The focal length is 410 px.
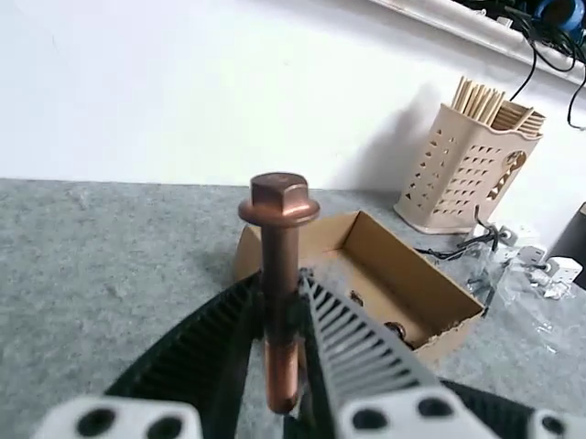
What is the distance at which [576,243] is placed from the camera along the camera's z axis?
1.225m

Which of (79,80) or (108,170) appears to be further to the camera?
(108,170)

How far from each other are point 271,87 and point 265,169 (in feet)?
0.337

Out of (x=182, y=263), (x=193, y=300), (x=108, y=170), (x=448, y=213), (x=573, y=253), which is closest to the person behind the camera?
(x=193, y=300)

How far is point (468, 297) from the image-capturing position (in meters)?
0.355

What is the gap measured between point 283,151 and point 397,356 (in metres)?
0.445

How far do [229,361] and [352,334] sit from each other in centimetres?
2.8

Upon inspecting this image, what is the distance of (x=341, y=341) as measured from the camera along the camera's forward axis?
93 millimetres

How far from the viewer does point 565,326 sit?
46.3cm

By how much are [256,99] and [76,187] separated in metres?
0.205

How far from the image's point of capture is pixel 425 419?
69mm

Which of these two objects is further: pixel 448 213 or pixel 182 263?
pixel 448 213

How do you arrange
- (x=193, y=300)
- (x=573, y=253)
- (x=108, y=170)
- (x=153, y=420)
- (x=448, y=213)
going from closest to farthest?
(x=153, y=420), (x=193, y=300), (x=108, y=170), (x=448, y=213), (x=573, y=253)

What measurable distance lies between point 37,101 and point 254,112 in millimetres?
208

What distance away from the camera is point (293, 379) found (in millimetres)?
122

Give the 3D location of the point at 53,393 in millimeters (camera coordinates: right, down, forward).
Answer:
(-129, 94, 223)

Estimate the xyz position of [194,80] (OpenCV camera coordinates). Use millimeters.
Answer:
(-98, -138, 411)

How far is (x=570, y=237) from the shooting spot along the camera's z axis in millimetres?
1191

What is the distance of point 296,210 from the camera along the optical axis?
0.101m

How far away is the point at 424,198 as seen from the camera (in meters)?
0.580

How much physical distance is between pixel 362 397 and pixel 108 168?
403 mm

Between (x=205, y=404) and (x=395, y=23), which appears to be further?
(x=395, y=23)

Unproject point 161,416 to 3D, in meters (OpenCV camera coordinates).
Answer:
(-0.022, 0.034, 0.071)
